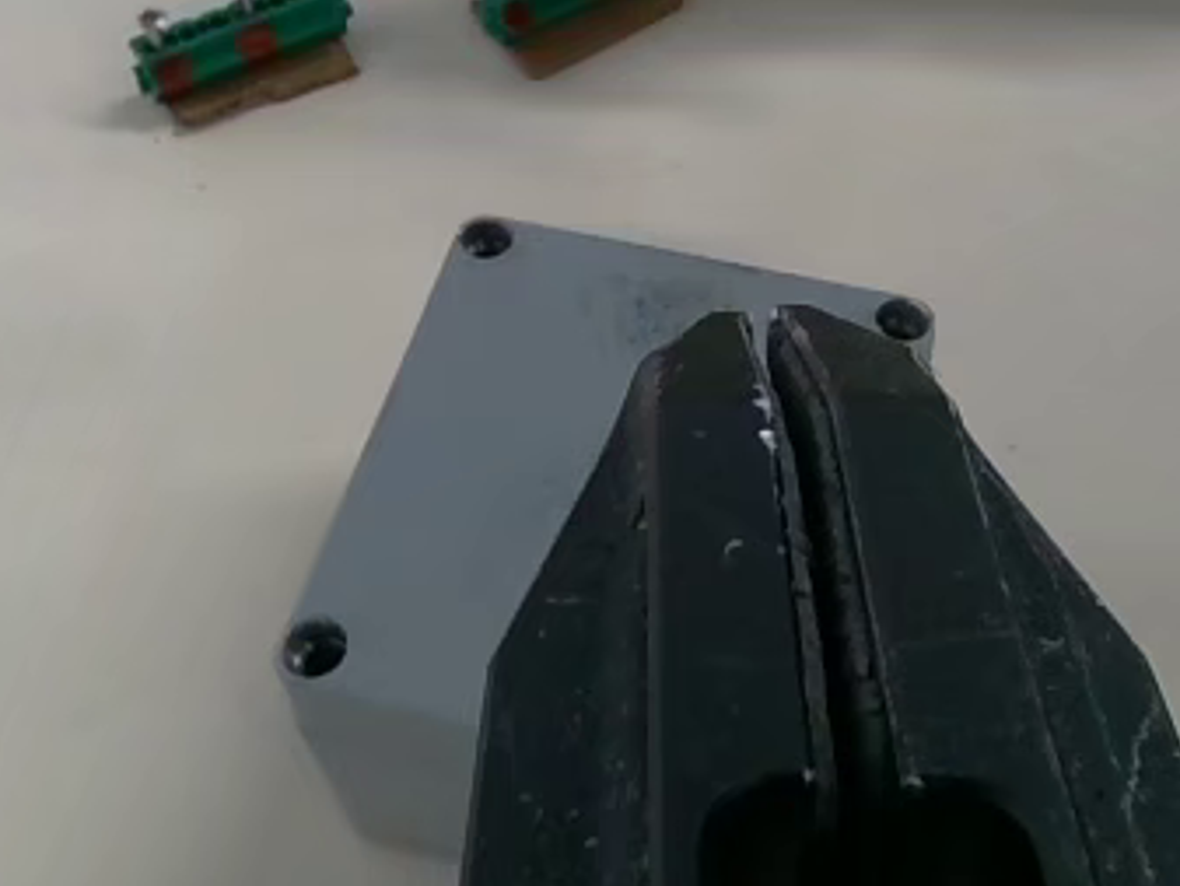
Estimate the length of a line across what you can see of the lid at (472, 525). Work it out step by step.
Real size: about 8.2 cm
Edges: (295, 711), (724, 263)
Size in the image = sqrt((724 - 295)^2 + (711 - 263)^2) = 620 px
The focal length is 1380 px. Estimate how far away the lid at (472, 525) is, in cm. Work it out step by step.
Distance = focal length * real size / size in the image = 1380 * 8.2 / 620 = 18.3 cm
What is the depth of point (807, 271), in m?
0.266
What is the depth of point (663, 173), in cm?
28.3
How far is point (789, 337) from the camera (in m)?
0.084
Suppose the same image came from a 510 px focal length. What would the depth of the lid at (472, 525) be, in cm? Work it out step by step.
Distance = focal length * real size / size in the image = 510 * 8.2 / 620 = 6.7 cm
